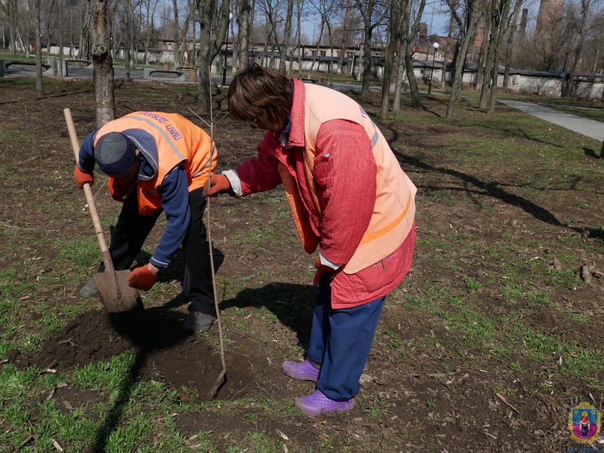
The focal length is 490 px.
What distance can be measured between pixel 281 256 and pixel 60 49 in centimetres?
2192

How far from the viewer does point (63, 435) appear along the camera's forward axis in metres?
2.28

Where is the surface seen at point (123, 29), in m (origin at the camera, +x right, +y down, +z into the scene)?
(-16.71, -18.44, 45.44)

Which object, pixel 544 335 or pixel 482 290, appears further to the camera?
pixel 482 290

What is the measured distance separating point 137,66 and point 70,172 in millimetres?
42455

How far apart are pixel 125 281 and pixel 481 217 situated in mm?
4516

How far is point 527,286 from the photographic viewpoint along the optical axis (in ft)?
14.1

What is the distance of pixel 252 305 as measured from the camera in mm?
3725

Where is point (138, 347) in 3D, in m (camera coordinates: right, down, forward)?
(-0.99, 0.73, 2.95)

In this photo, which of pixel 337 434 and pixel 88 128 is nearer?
pixel 337 434

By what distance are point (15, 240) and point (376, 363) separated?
3.46m

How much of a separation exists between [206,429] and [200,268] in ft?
3.58

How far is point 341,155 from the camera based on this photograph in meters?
1.91

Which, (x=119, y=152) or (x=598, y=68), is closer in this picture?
(x=119, y=152)

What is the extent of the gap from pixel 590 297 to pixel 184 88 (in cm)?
1680

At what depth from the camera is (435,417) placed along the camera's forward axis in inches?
106

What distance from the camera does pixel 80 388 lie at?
2617mm

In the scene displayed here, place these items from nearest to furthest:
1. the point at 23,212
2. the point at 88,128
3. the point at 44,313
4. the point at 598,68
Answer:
the point at 44,313 → the point at 23,212 → the point at 88,128 → the point at 598,68

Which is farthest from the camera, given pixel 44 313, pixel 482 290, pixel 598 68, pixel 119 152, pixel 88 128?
pixel 598 68

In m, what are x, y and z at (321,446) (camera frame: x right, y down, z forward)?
(0.09, 1.09, 2.40)

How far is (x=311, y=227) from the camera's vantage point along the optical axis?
7.75ft

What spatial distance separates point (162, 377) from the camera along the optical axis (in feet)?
9.09

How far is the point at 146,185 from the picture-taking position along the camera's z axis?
2770 millimetres
